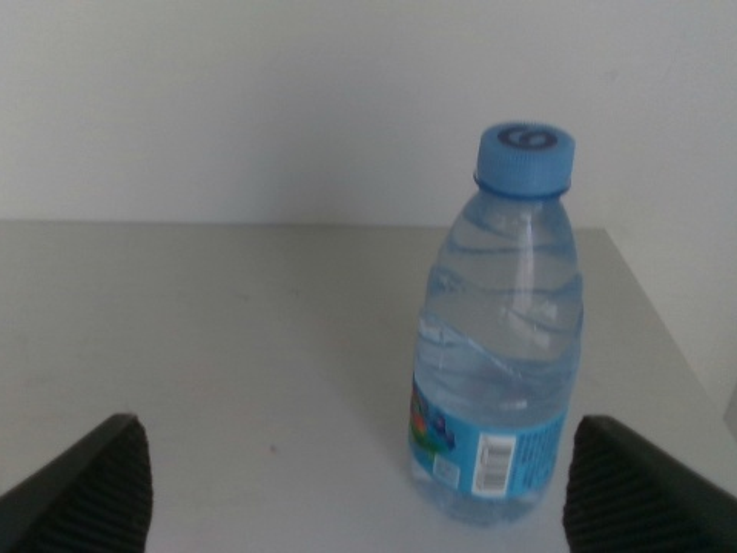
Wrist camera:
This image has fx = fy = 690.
Operator: How far laterally do the gripper fingers have to travel to be aligned with the blue cap at x=525, y=148? Use cm. No need to be exact. Reply in plain English.
Robot: Roughly 6 centimetres right for the blue cap at x=525, y=148.
Operator: How far does the hand have to reach forward to get level with the blue cap at x=525, y=148? Use cm. No need to be exact. Reply in plain English.
Robot: About 14 centimetres along the axis.
Operator: Robot, how far up or down in your own frame do you need to shift to line up with the blue cap at x=525, y=148? Use cm. No need to be exact. Reply in plain English.
Robot: Move 3 centimetres up.
